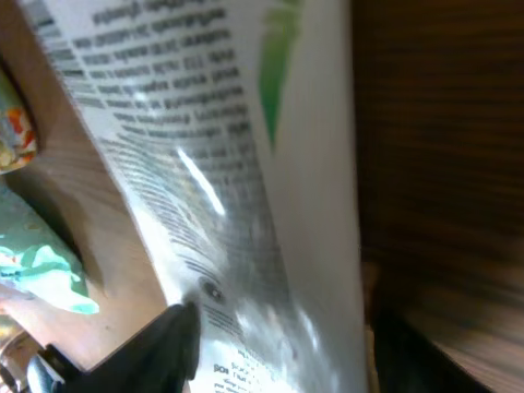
Query: If the end effector travels 24 cm straight along where it's pointed, does it stop short of the green packet? (Y/N)
Result: N
Query: To center the gripper on the green packet, go left or right?
Result: Left
